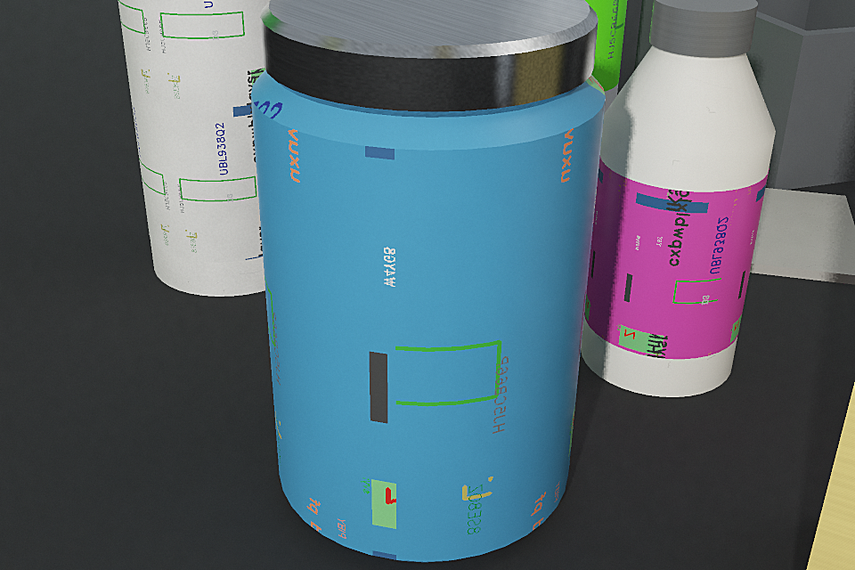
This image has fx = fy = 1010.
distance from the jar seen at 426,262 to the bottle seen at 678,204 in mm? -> about 115 millimeters
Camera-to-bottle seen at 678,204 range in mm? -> about 303 millimeters
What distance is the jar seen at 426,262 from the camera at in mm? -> about 218 millimeters
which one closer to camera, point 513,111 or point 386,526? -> point 513,111
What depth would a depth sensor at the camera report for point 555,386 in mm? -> about 252 millimeters
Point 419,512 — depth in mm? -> about 252 millimeters
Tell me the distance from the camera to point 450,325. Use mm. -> about 226 millimeters
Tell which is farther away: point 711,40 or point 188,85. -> point 188,85
